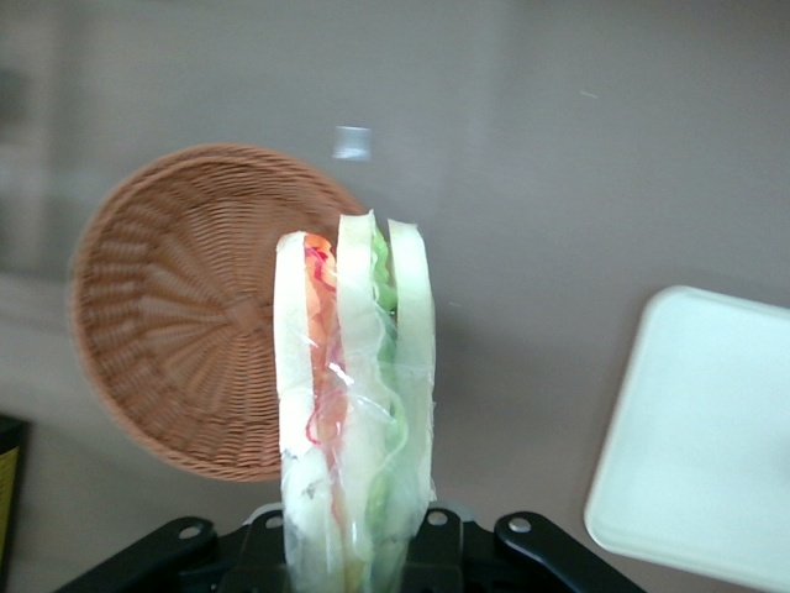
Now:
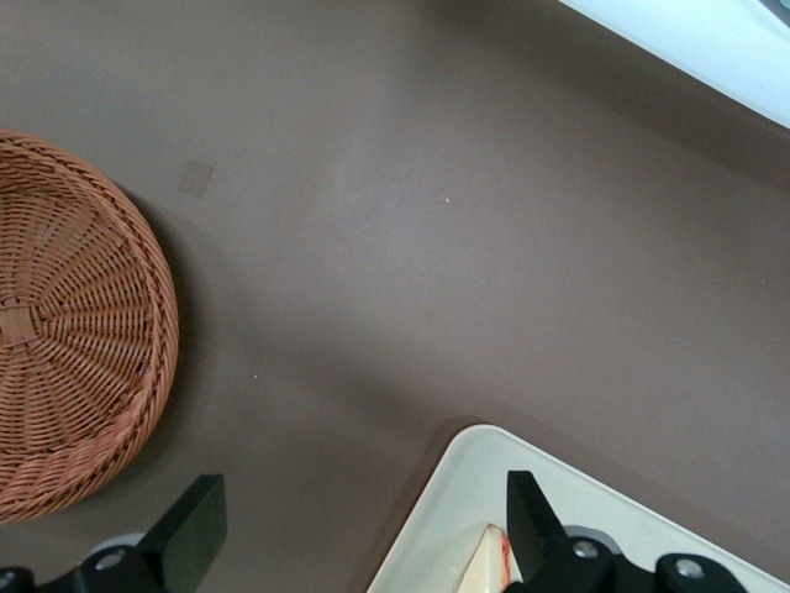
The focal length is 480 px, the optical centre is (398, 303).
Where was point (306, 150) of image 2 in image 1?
[443, 83]
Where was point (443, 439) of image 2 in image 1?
[637, 309]
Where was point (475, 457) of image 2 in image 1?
[671, 316]
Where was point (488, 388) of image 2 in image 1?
[667, 252]
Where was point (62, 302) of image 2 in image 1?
hidden
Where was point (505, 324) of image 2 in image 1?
[669, 188]
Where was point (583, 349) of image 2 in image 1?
[750, 189]
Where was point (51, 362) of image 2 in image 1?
hidden
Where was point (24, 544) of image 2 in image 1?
hidden
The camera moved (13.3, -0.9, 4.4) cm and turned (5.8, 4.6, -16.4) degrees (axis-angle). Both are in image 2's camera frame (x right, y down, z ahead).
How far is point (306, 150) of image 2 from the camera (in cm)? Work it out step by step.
In image 1: (443, 83)
Lens distortion: small
Corrected for the turn = (443, 83) rotated by (-5.8, -4.6, 16.4) degrees = (455, 155)
Disparity in x = 455 − 306 = 149 px
Pixels from centre = 455 − 398 = 57 px
Depth = (focal length × move right − pixels from centre × move ahead) ÷ disparity = (480 × 13.3 − 57 × 4.4) ÷ 149 = (6384 − 250.8) ÷ 149 = 6133.2 ÷ 149 = 41.2 cm
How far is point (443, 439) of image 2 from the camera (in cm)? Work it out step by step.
In image 1: (637, 309)
Lens distortion: small
Corrected for the turn = (637, 309) rotated by (-5.8, -4.6, 16.4) degrees = (576, 417)
Disparity in x = 576 − 443 = 133 px
Pixels from centre = 576 − 398 = 178 px
Depth = (focal length × move right − pixels from centre × move ahead) ÷ disparity = (480 × 13.3 − 178 × 4.4) ÷ 133 = (6384 − 783.2) ÷ 133 = 5600.8 ÷ 133 = 42.1 cm
